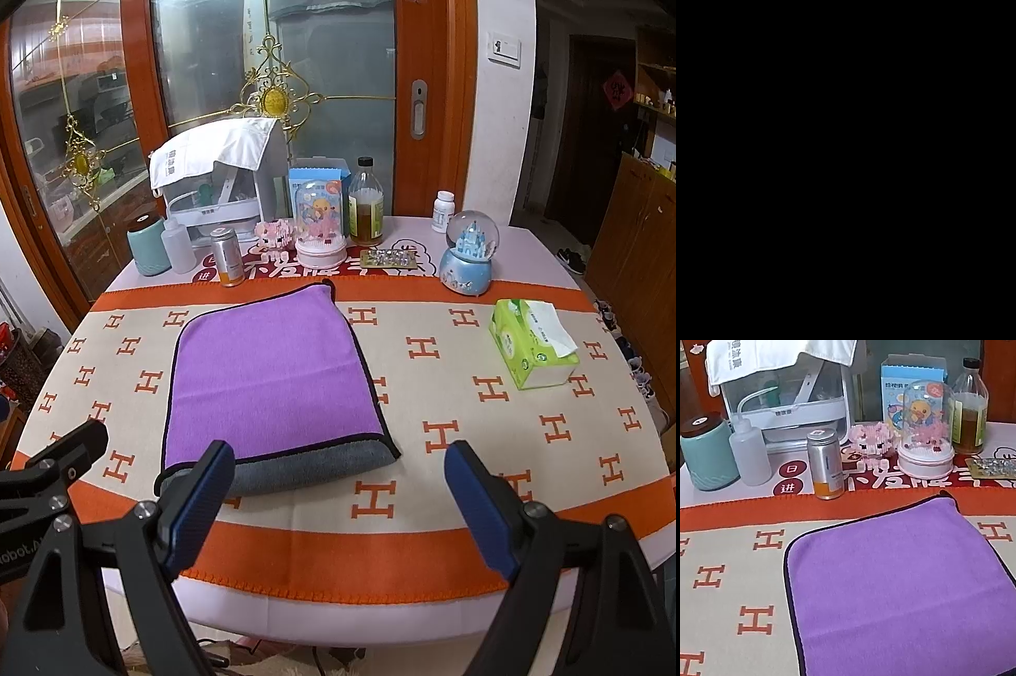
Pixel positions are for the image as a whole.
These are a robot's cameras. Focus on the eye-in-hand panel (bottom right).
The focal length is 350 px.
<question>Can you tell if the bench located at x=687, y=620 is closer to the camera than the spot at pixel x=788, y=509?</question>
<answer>Yes.</answer>
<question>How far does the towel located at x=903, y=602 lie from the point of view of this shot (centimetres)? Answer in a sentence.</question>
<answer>The z-distance from the camera to the towel located at x=903, y=602 is 40.8 cm.</answer>
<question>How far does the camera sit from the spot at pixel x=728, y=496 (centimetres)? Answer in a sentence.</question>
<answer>From where the picture was taken, the spot at pixel x=728, y=496 is about 64.4 cm away.</answer>
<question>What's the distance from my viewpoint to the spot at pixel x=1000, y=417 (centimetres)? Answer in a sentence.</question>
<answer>From where the picture was taken, the spot at pixel x=1000, y=417 is about 83.3 cm away.</answer>
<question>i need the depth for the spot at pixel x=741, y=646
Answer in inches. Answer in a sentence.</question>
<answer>The spot at pixel x=741, y=646 has a depth from the camera of 15.1 in.</answer>
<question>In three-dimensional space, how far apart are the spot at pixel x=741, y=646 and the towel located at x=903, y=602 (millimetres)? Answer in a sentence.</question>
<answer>The 3D distance between the spot at pixel x=741, y=646 and the towel located at x=903, y=602 comes to 206 mm.</answer>
